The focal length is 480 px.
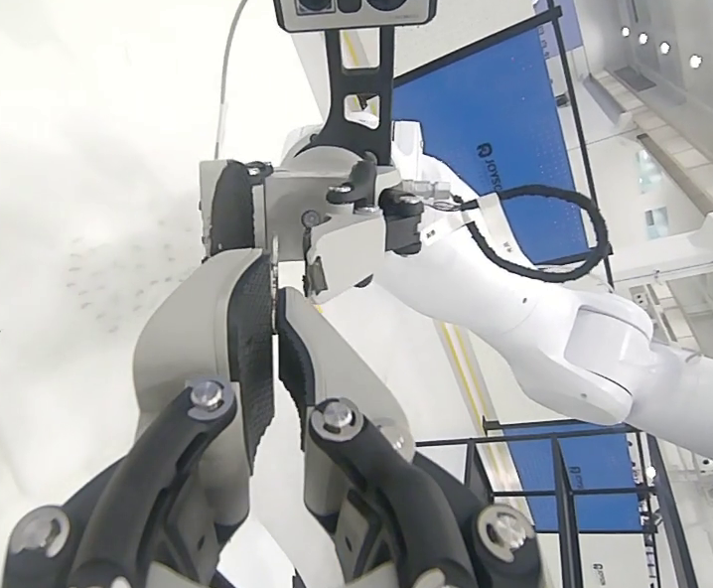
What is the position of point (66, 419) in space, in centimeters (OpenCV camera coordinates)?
(-15.7, 6.8, 23.5)

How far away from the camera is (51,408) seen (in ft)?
0.750

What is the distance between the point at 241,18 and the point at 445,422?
3.489 meters

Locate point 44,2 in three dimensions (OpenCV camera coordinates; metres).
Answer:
(-0.192, -0.182, 0.263)

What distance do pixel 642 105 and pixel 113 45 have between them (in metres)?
7.653

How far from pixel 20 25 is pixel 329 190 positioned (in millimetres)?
221

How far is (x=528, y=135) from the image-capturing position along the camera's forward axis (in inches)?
117.62

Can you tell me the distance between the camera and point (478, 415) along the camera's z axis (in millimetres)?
4636

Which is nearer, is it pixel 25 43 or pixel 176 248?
pixel 25 43

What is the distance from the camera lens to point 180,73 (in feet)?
1.240

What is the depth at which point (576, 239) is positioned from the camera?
3.264m

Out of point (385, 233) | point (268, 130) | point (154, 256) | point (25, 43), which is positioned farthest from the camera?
point (268, 130)

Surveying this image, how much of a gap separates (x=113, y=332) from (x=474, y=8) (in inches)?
117.73

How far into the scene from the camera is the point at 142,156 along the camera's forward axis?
0.322 metres

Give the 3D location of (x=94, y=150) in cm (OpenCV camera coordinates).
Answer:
(-16.7, -9.3, 28.3)

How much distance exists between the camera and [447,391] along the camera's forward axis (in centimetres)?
388.0

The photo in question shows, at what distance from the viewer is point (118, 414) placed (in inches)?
10.56

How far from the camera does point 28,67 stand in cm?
24.7

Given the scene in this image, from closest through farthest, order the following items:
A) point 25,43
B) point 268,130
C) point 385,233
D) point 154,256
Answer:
point 385,233, point 25,43, point 154,256, point 268,130

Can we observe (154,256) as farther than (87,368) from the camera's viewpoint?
Yes

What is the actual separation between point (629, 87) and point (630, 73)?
207mm

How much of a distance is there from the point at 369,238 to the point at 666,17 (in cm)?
748.2

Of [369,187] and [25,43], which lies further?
[25,43]
